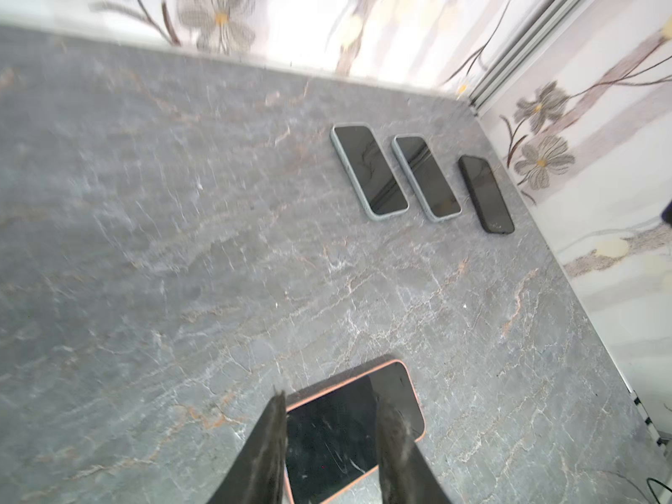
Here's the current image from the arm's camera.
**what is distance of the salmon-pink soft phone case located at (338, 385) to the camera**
It's 273 mm away.

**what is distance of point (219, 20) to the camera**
It's 391 mm away.

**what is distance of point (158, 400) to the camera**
It's 222 mm away.

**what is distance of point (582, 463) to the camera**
It's 372 mm away.

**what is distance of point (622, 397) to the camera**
It's 457 mm away.

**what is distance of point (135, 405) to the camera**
It's 216 mm away.

